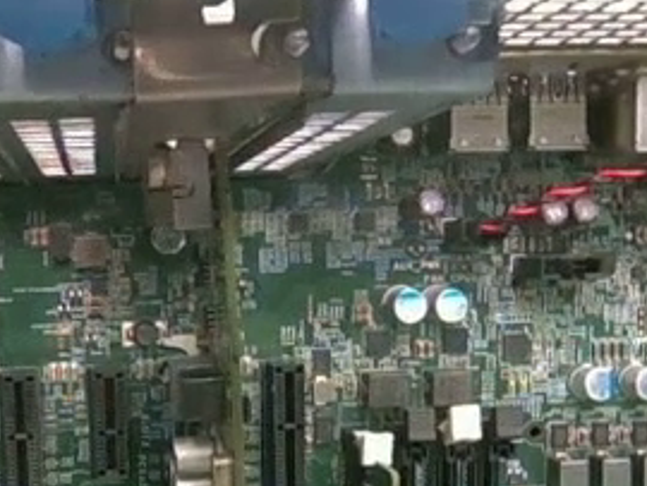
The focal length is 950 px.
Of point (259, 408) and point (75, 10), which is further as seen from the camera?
point (259, 408)

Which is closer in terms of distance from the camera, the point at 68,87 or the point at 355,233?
the point at 68,87

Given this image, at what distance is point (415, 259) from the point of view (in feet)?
0.761

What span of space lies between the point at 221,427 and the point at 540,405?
102 millimetres

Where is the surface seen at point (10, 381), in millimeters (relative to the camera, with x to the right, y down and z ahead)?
(-70, 31, 203)

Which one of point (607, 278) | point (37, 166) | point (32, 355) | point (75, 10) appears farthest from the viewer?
point (607, 278)

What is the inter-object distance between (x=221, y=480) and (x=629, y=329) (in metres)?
0.122

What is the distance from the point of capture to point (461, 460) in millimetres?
224

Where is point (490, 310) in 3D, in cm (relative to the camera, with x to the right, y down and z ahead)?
(3.9, 1.6, 23.6)

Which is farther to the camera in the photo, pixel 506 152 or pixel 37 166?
pixel 506 152

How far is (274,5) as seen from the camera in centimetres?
11.2

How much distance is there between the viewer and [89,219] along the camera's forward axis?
0.704 feet

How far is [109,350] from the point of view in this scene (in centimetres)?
21.5

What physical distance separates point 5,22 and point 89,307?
124 millimetres

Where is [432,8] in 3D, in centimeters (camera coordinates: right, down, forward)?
(1.1, -2.5, 10.8)

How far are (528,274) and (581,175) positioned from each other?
0.026 meters

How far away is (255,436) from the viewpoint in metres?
0.220

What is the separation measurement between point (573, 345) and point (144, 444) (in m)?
0.106

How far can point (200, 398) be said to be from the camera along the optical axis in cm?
16.3

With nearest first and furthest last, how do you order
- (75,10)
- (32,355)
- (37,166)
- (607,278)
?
(75,10), (37,166), (32,355), (607,278)

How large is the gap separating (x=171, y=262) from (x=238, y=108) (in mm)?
105

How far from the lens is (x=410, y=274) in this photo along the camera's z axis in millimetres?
232

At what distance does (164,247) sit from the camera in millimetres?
216
